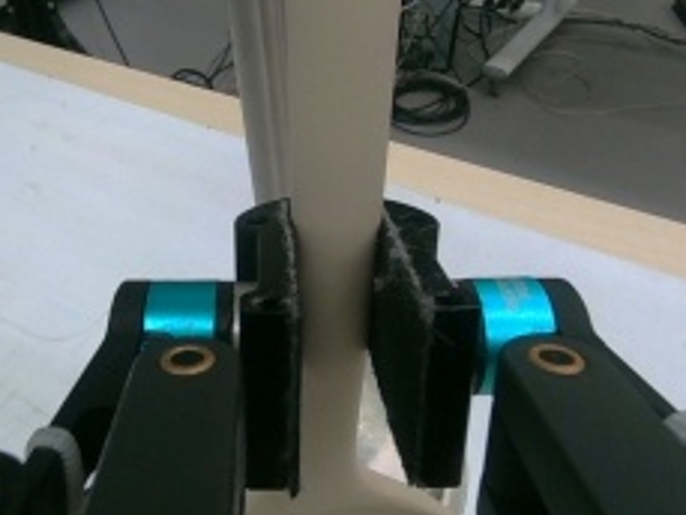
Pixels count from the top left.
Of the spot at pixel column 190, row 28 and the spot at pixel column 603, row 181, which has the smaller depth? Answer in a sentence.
Of the two, the spot at pixel column 190, row 28 and the spot at pixel column 603, row 181, the one nearest the camera is the spot at pixel column 603, row 181.

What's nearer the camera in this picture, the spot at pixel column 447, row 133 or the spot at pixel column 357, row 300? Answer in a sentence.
Between the spot at pixel column 447, row 133 and the spot at pixel column 357, row 300, the one more in the foreground is the spot at pixel column 357, row 300.

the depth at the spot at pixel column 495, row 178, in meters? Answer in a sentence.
From the look of it, the spot at pixel column 495, row 178 is 0.5 m from the camera.

